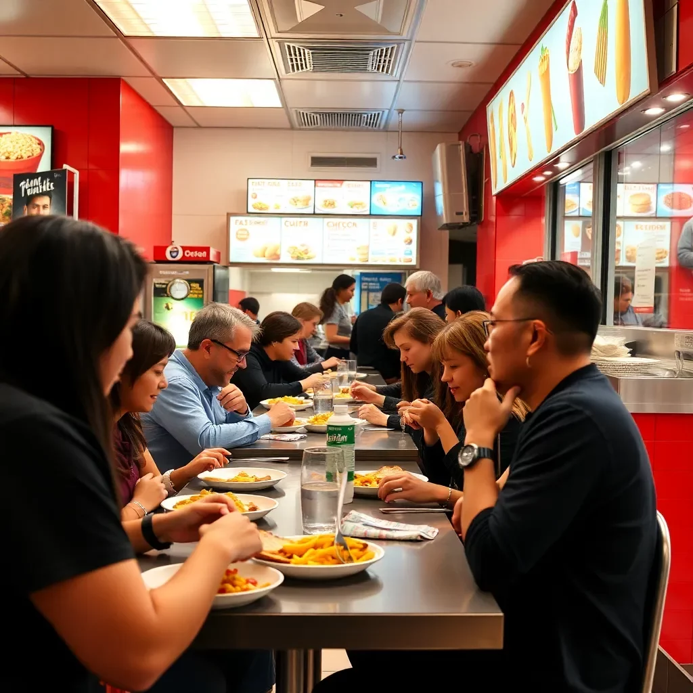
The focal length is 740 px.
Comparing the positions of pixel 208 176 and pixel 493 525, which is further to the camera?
pixel 208 176

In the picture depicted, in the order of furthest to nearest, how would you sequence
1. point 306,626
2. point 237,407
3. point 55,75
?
point 55,75 > point 237,407 > point 306,626

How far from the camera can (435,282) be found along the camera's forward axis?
6.20 meters

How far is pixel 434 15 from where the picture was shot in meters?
5.16

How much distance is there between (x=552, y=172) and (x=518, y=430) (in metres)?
3.79

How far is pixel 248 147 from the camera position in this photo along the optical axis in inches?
345

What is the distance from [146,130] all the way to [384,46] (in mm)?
3075

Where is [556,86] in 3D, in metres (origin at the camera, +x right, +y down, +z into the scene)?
(1.25, -1.55, 4.41)

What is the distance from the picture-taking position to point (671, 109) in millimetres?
3586

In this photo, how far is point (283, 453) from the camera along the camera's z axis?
9.20 feet

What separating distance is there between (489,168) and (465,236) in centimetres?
143

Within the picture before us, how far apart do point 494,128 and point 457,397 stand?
14.0 ft

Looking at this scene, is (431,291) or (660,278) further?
(431,291)

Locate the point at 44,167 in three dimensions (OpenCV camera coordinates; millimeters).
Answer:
(-2760, -1635, 6781)

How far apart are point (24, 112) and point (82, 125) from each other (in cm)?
56

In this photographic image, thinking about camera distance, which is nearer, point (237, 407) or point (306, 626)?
point (306, 626)

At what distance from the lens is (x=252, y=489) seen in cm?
218

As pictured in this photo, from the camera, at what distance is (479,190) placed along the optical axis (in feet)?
24.6

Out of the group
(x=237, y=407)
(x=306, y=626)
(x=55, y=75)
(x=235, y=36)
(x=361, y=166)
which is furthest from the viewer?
(x=361, y=166)

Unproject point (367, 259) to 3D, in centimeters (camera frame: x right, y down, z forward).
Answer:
(23, -98, 838)

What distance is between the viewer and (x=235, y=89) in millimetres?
7145

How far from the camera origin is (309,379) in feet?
16.8

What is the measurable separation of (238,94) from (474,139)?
97.0 inches
